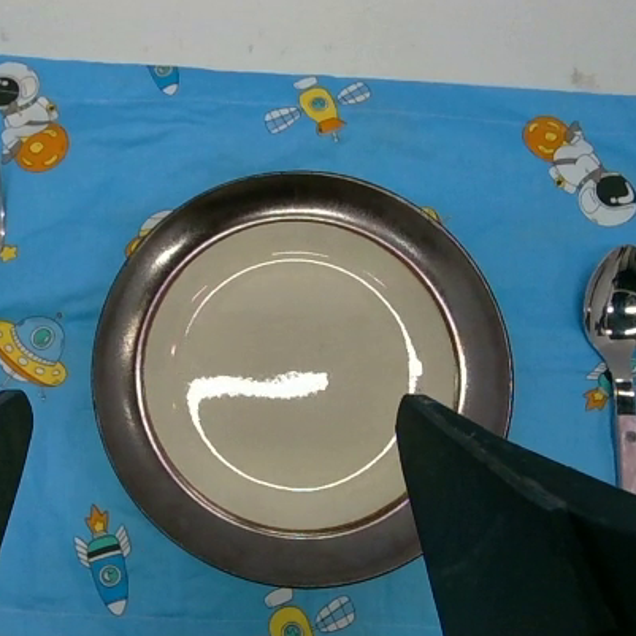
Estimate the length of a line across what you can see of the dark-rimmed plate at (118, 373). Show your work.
Actual size ~ 22.0 cm
Edge pixels: (173, 542), (415, 208)
Size in pixels = sqrt((415 - 173)**2 + (542 - 208)**2) = 412 px
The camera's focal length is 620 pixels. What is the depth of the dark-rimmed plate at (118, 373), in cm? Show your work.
Distance from the camera = focal length * actual size / size in pixels = 620 * 22.0 / 412 = 33.1 cm
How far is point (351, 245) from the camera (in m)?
0.35
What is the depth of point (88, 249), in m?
0.37
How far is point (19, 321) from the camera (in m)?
0.36
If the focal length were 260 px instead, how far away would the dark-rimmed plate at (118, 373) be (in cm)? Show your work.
Distance from the camera = focal length * actual size / size in pixels = 260 * 22.0 / 412 = 13.9 cm
